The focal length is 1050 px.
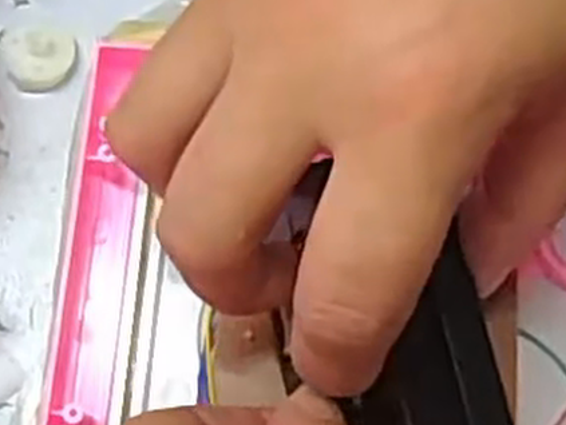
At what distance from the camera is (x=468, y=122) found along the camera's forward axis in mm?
179

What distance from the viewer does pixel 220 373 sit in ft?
0.851

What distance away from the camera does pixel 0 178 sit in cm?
31.3

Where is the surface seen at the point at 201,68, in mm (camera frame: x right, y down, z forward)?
(-16, -28, 200)

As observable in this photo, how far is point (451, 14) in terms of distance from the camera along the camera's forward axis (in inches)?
6.91

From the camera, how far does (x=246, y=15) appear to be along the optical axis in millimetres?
191

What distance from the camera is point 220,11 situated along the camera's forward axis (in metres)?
0.199

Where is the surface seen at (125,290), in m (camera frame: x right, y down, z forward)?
(-0.041, 0.021, 0.272)

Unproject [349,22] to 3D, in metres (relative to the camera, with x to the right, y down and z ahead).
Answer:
(0.011, -0.032, 0.179)

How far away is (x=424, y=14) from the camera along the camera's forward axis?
17.6 cm

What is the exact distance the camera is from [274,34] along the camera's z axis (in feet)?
0.607

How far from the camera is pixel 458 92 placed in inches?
6.94
